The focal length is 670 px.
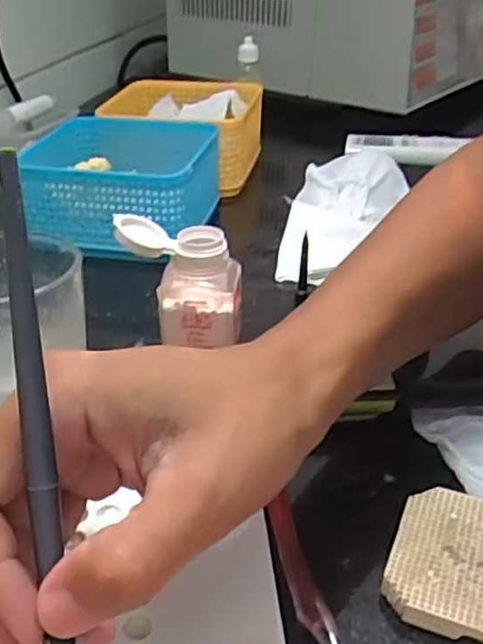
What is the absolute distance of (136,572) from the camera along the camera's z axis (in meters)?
0.156

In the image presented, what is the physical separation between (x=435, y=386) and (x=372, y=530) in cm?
9.3

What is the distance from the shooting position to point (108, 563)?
0.156 m

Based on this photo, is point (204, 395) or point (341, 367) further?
point (341, 367)

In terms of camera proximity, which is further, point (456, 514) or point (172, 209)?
point (172, 209)

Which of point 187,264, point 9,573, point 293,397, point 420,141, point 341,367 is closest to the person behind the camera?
point 9,573

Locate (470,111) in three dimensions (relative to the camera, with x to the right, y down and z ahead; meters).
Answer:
(0.344, -0.314, 1.094)

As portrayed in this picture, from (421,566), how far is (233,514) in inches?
4.35

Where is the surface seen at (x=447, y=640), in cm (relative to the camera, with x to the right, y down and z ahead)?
(7.4, 11.4, 23.4)

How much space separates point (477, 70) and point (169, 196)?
636mm

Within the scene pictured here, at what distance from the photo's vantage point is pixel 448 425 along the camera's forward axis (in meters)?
0.338

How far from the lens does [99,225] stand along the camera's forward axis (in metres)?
0.488

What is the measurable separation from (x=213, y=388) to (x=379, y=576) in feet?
0.382

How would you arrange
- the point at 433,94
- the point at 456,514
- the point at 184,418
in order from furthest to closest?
1. the point at 433,94
2. the point at 456,514
3. the point at 184,418

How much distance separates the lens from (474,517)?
0.273 m

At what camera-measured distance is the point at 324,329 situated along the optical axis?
240 millimetres

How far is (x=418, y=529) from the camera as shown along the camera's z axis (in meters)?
0.267

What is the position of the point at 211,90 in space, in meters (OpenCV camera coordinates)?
(-0.031, -0.222, 0.688)

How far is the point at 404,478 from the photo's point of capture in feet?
1.010

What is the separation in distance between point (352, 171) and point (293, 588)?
0.384 metres

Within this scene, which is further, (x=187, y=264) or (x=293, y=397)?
(x=187, y=264)

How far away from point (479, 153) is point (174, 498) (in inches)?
9.60

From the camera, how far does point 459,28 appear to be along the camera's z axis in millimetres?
884
